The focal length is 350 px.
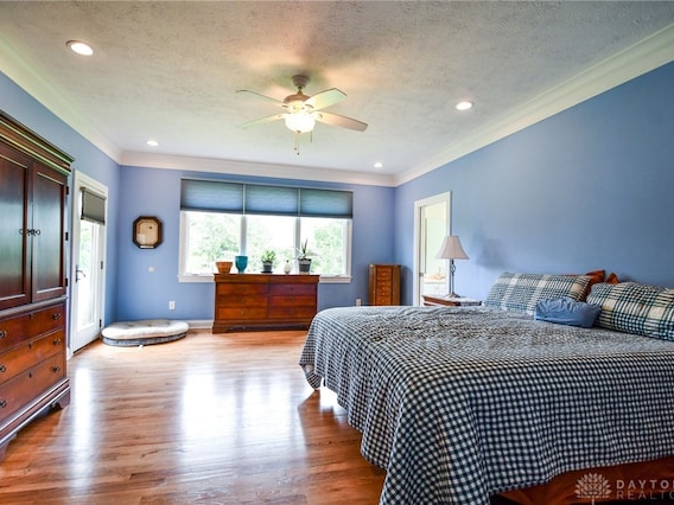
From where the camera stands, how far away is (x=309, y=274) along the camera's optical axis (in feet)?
17.2

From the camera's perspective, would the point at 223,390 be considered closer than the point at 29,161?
No

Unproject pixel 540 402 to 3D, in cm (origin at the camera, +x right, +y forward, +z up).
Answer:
(74, 131, -55)

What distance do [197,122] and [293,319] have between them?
2889 millimetres

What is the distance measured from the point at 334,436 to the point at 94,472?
125 centimetres

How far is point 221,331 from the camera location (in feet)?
16.0

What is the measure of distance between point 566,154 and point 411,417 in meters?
2.77

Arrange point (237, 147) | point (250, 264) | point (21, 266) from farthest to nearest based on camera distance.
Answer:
point (250, 264), point (237, 147), point (21, 266)

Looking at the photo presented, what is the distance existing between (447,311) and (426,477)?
1.67 m

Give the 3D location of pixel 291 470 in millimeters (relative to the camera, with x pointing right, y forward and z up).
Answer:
(-233, 1783, -1106)

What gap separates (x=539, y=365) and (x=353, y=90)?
2.50m

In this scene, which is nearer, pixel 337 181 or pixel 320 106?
pixel 320 106

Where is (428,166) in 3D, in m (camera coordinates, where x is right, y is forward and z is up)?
(1.30, 5.05, 1.22)

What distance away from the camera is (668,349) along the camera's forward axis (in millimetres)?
1642

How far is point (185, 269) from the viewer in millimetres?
5205

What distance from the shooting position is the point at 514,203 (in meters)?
3.53

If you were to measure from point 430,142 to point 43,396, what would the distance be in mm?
4314

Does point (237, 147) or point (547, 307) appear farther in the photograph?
point (237, 147)

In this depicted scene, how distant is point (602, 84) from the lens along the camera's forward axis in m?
2.67

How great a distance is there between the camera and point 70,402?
249cm

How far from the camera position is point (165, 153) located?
16.2 feet

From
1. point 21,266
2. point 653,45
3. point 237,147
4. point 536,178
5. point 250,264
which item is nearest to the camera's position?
point 21,266

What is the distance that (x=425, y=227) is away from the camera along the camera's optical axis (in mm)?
5450
